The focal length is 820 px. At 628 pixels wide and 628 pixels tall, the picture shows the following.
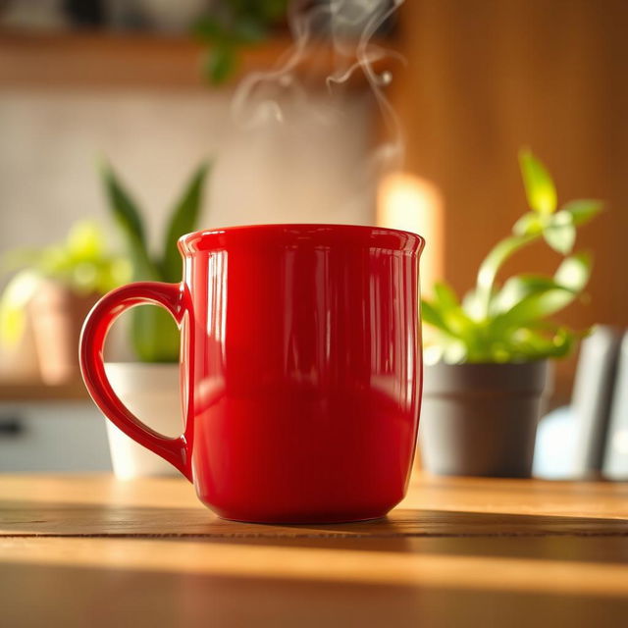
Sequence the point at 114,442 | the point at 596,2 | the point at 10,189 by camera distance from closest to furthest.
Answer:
the point at 114,442, the point at 596,2, the point at 10,189

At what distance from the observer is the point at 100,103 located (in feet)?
7.58

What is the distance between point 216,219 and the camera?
2346 mm

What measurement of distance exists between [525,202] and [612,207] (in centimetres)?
20

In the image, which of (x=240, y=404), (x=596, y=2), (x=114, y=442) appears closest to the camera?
(x=240, y=404)

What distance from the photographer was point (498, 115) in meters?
1.86

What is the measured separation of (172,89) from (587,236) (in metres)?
1.16

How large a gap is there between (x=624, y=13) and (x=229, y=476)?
71.5 inches

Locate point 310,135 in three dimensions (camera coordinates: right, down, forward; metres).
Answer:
(-0.01, -0.51, 2.35)

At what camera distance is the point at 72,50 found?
1920 mm

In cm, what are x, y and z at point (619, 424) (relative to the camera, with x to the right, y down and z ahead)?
(49, 18, 131)

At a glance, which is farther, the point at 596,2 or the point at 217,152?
the point at 217,152

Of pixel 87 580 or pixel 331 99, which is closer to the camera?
pixel 87 580

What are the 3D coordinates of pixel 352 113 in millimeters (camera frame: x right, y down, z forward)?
(111, -573, 2344)

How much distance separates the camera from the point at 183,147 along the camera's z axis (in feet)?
7.64

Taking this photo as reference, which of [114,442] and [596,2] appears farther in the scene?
[596,2]

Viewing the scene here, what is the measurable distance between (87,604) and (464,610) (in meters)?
0.11

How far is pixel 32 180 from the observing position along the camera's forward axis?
229cm

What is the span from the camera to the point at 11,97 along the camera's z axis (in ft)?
7.48

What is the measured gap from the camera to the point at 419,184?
1900mm

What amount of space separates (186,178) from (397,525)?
80.0 inches

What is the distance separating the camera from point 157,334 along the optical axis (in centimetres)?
71

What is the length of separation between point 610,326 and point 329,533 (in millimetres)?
1620
